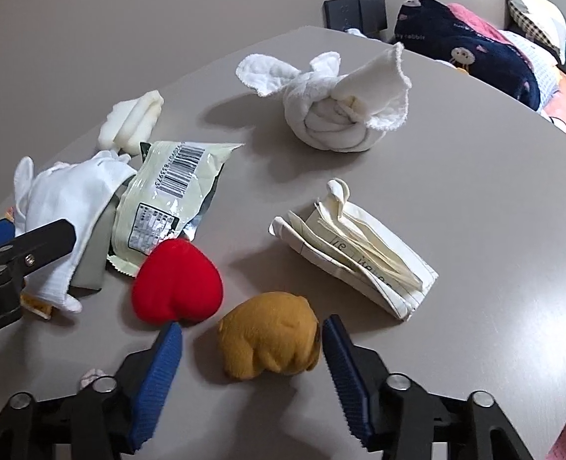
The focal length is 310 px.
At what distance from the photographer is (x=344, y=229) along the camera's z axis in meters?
0.14

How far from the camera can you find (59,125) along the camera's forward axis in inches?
10.97

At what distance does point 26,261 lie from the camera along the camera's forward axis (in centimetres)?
9.6

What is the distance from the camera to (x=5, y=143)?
0.24 metres

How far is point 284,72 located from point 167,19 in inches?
7.94

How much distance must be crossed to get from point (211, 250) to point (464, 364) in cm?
15.1

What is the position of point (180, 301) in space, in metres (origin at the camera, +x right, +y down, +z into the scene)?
(-0.047, 0.033, 0.134)

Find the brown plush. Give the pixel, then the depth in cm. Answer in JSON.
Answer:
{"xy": [269, 336], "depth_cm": 11.0}

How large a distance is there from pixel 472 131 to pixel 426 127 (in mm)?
45

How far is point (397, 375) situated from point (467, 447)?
0.101 ft

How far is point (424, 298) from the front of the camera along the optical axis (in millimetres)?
139

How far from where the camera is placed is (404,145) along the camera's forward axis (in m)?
0.21

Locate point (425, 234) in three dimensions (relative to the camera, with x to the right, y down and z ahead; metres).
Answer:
(0.082, 0.002, 0.162)

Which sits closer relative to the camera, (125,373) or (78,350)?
(125,373)

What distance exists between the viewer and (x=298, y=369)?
0.11 meters

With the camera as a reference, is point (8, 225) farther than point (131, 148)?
No

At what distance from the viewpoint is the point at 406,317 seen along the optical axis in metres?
0.13

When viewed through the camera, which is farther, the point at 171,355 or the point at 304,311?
the point at 304,311
